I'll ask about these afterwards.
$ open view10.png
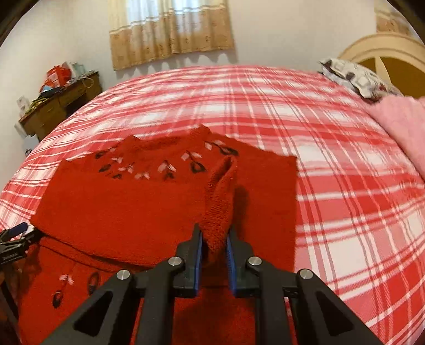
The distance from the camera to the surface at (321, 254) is 12.6 centimetres.
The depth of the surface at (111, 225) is 15.2 centimetres.
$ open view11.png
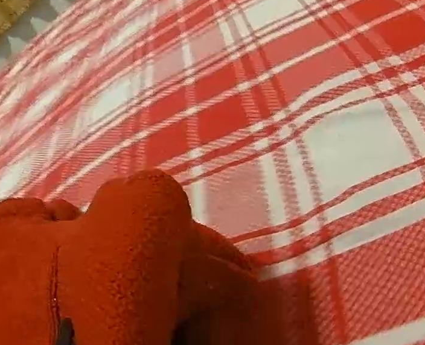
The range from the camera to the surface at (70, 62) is 53.3 centimetres.
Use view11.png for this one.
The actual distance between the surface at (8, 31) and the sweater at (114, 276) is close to 228.8 centimetres.
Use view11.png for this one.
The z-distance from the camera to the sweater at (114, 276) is 9.2 centimetres.
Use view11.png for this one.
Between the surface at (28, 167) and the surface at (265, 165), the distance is 27.9 centimetres.
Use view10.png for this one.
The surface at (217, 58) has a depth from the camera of 163.7 centimetres.
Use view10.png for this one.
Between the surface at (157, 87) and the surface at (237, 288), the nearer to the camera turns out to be the surface at (237, 288).
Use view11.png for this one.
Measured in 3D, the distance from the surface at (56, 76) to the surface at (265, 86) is 43.5 centimetres.
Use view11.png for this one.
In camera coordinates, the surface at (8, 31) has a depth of 185.8 centimetres.
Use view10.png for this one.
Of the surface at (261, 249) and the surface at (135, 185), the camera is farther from the surface at (135, 185).
